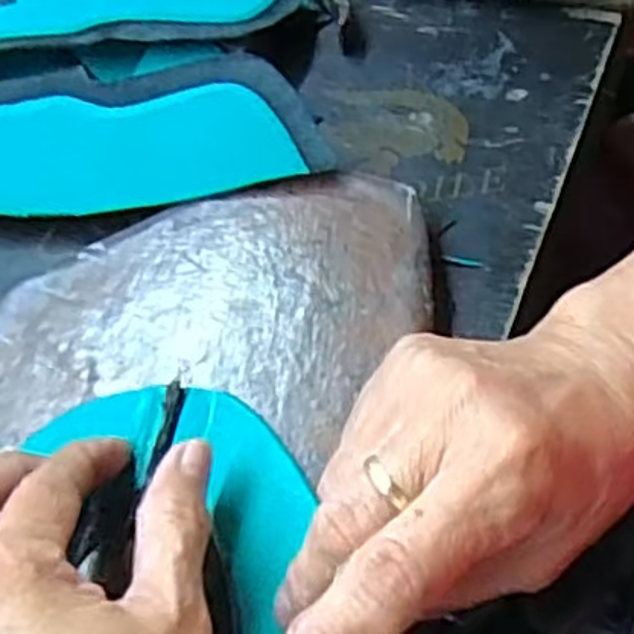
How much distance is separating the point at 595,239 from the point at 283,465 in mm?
548

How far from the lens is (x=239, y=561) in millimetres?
311

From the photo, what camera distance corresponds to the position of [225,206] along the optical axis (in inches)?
15.37

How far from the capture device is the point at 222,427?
33.6 centimetres

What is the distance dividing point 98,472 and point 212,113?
0.523 ft

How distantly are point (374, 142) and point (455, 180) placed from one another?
0.146 ft

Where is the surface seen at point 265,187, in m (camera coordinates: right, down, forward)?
(-0.022, -0.056, 0.389)

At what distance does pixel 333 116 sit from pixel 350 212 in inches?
3.04

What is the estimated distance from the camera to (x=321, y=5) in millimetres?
470

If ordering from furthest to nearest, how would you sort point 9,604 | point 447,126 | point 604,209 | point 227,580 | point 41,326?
point 604,209
point 447,126
point 41,326
point 227,580
point 9,604

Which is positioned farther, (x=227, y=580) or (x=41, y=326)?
(x=41, y=326)

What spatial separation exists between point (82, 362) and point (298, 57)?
19.4cm

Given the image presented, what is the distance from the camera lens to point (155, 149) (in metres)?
0.396

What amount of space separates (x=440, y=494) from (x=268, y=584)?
0.274 feet

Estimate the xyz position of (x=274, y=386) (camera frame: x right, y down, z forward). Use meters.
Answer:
(-0.015, 0.024, 0.343)

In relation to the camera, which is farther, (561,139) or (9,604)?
(561,139)

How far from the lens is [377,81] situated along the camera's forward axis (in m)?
0.443

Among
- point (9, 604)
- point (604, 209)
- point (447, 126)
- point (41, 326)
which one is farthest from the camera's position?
point (604, 209)

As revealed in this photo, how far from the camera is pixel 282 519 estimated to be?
1.027 feet

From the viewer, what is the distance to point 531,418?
250 mm

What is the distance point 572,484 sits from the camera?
25.6 centimetres

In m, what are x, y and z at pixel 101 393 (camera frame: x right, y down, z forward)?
(-0.078, 0.025, 0.351)

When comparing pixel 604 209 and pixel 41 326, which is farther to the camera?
pixel 604 209
